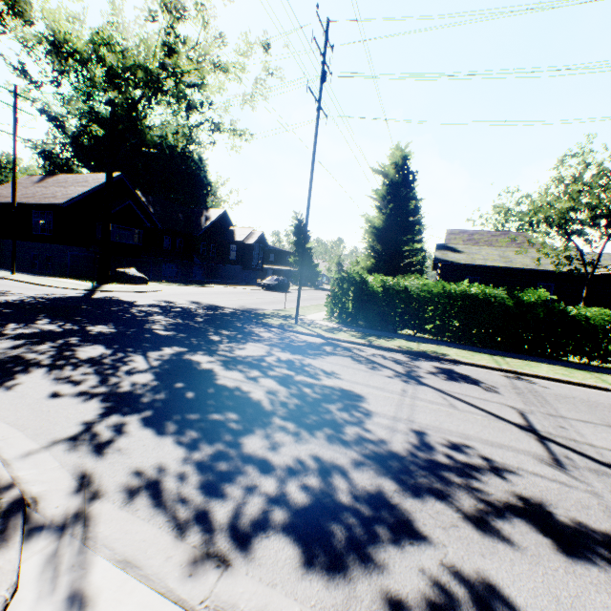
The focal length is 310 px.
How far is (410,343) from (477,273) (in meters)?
17.5

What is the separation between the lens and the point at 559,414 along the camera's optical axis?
19.8 ft

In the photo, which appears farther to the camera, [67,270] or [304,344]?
[67,270]

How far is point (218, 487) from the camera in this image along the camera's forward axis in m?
3.03

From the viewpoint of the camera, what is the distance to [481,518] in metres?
2.98

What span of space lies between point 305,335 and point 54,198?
2976 cm

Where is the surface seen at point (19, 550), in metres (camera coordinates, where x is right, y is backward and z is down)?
(-1.98, -2.12, 1.70)

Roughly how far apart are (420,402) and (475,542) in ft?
10.8

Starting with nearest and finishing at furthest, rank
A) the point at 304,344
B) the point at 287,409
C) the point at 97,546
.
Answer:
the point at 97,546, the point at 287,409, the point at 304,344

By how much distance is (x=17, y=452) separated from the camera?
10.6 feet

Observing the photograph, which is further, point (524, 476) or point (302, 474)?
point (524, 476)

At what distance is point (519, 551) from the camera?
2.64 metres

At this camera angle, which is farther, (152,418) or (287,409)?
(287,409)

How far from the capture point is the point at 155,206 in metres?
38.5

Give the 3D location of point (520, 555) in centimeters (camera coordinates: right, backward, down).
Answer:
(184, -261, 213)

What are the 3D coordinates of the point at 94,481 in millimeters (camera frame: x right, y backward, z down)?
(-2017, -2928, 1688)

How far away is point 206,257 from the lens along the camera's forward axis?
137ft

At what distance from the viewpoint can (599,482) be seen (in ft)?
12.6

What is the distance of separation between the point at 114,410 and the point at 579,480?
622 cm

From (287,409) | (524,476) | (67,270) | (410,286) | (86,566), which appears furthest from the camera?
(67,270)

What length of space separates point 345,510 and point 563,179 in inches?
660

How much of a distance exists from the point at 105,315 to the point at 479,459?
38.5 ft

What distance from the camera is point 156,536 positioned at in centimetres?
242
